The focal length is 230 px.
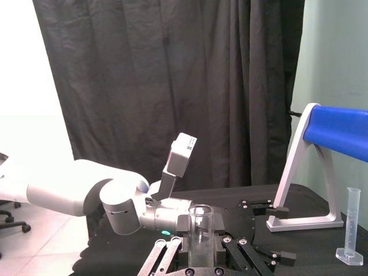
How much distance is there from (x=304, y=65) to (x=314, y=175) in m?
0.567

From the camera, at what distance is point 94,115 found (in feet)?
4.115

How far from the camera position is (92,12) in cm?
113.8

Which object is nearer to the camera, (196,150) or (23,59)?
(196,150)

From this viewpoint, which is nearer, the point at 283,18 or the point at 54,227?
the point at 283,18

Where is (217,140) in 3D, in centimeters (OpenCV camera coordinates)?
(15.3, -0.5, 113.2)

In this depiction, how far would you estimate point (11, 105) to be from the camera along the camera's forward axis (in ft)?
4.998

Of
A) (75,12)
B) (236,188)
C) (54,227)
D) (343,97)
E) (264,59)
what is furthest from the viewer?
(54,227)

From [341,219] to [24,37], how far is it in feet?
5.969

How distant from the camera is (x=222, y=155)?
1130 millimetres

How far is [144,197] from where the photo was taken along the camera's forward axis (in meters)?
0.363

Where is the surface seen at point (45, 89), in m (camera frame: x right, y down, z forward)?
(-0.911, -0.341, 1.448)

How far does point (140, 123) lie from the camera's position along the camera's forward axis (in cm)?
122.1

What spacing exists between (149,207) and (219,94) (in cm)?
82.0

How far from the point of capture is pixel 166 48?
1115 millimetres

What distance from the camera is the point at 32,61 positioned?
1.419 m

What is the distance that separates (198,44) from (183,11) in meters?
0.165
